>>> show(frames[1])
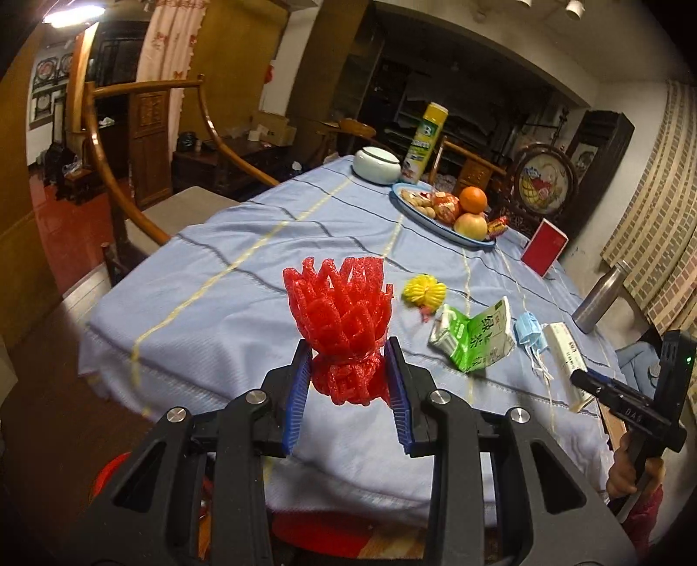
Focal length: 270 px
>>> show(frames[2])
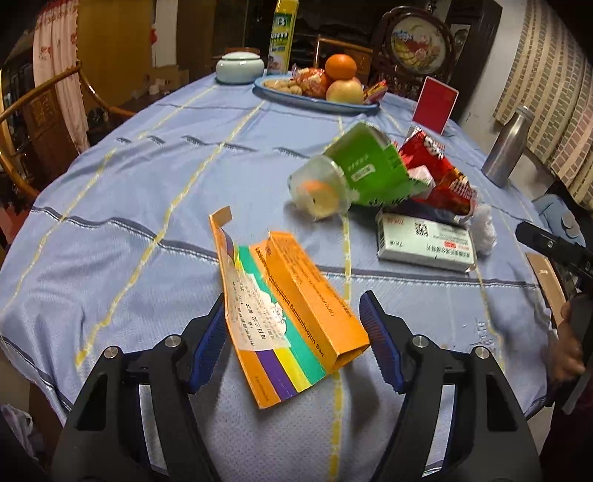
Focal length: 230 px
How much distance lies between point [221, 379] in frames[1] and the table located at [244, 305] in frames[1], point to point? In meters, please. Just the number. 0.092
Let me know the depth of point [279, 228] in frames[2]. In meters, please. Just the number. 0.186
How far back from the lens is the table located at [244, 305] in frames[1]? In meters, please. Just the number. 0.244
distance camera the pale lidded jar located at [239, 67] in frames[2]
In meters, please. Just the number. 0.463
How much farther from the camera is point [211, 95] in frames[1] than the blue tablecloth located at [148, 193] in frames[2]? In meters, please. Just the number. 1.264
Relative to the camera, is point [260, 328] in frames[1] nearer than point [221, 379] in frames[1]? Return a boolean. false
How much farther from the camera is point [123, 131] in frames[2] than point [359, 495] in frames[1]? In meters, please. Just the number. 0.121
